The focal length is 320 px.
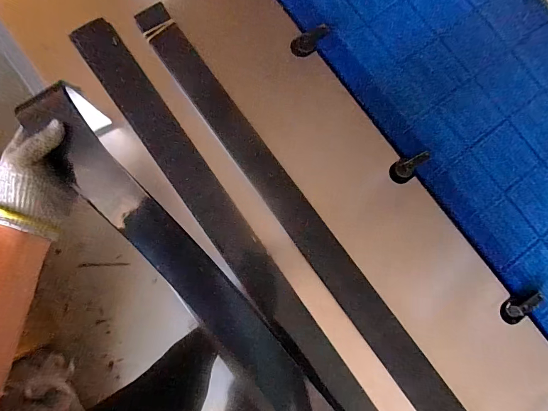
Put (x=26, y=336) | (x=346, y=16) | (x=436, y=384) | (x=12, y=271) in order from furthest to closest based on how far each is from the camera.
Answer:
(x=26, y=336) → (x=346, y=16) → (x=436, y=384) → (x=12, y=271)

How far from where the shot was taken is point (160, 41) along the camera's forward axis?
0.554 m

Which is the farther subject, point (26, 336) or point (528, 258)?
point (26, 336)

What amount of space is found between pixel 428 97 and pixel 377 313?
0.396 m

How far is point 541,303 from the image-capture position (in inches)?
21.91

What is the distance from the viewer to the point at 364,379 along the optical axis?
1.707 feet

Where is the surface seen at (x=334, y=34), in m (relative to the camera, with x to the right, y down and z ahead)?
(0.109, -0.308, 0.579)

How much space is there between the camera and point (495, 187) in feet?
1.864

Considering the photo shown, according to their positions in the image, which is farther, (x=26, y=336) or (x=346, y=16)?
(x=26, y=336)

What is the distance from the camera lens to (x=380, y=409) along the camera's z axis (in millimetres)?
505

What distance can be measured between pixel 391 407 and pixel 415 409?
1.79 inches

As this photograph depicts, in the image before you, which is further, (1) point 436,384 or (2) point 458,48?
(2) point 458,48

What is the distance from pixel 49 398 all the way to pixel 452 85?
1.356 metres

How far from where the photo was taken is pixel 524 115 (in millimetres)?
587

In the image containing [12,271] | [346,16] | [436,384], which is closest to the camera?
[12,271]

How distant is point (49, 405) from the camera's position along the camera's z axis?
0.976 metres

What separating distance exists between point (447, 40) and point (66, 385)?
1391 mm

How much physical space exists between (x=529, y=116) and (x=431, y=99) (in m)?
0.182

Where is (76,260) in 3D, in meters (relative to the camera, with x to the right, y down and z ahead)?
(-0.681, 0.191, 1.109)

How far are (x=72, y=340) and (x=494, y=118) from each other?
136.2 centimetres

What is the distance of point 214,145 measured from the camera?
549 millimetres

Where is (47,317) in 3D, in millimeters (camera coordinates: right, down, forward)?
(-762, 378, 1084)

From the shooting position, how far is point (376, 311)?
1.751ft
